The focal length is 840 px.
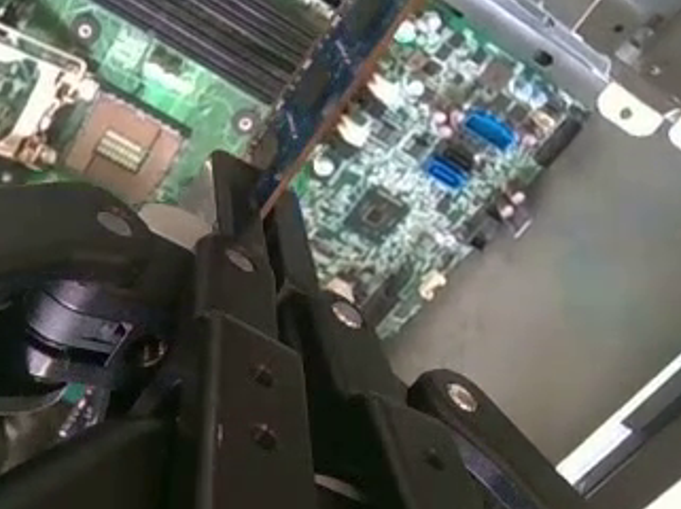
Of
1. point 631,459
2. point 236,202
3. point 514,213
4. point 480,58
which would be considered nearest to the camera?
point 236,202

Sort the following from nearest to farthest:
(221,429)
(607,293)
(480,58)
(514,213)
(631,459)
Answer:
(221,429) < (631,459) < (607,293) < (480,58) < (514,213)

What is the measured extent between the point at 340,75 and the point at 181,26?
19.4 cm

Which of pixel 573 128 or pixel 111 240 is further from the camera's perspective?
pixel 573 128

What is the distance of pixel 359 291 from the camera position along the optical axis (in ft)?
1.303

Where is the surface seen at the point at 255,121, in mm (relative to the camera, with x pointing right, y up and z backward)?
(-36, 55, -348)

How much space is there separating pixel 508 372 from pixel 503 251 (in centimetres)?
6.1

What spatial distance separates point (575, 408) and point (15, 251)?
0.242m

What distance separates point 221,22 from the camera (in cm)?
32.0

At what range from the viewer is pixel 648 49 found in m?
0.368

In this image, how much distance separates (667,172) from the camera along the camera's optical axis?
0.317m

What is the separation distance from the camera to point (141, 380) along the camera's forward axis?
109 mm

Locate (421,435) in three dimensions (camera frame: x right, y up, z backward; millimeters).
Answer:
(9, -20, -97)

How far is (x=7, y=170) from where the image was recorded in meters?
0.344

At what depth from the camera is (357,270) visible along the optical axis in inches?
15.40

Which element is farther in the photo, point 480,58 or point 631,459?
point 480,58

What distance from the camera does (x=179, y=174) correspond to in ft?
1.173

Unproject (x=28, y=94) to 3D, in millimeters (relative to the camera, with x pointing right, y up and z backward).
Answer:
(-127, 66, -327)

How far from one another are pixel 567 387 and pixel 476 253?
0.320 feet

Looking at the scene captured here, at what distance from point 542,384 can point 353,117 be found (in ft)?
0.405

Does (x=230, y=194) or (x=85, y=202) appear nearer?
(x=85, y=202)

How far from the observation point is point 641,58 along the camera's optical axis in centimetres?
36.9

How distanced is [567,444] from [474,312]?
0.091 m
